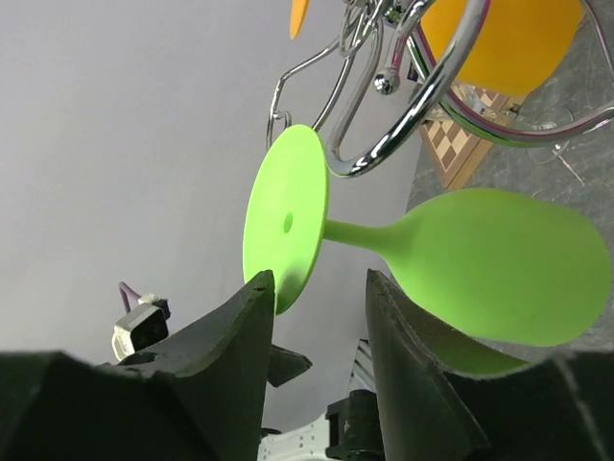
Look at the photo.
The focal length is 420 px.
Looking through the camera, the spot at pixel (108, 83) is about 736 mm away.
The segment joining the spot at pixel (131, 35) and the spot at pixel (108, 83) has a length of 94 mm.
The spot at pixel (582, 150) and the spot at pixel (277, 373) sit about 400 mm from each other.
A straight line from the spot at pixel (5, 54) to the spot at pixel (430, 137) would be 726 mm long.
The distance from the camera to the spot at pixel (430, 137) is 724 mm.
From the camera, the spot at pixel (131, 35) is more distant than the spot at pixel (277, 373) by 318 mm.
